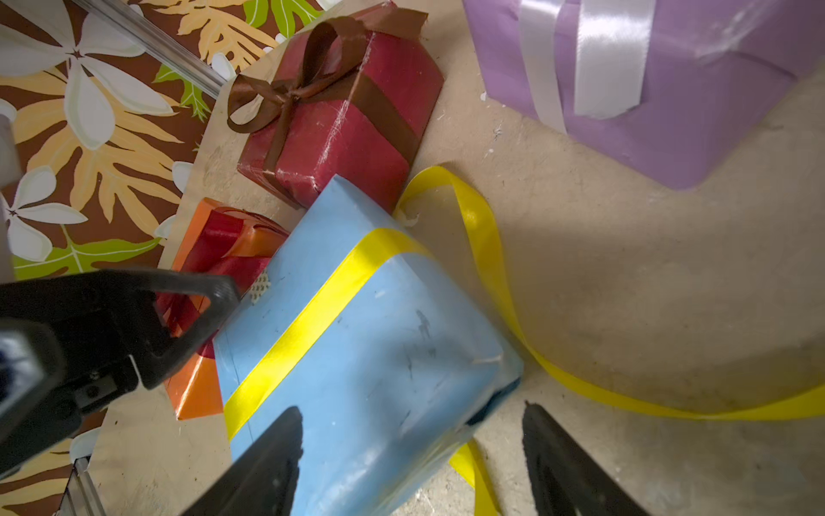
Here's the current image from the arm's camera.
- If the white ribbon at <614, 22> were pushed to the right in the image, would it end up nearer the photo's centre?
A) no
B) yes
- A)
- If the camera image were mistakenly flipped horizontally, would the white ribbon at <614, 22> appear to the left or right of the gripper?
A) left
B) right
- A)
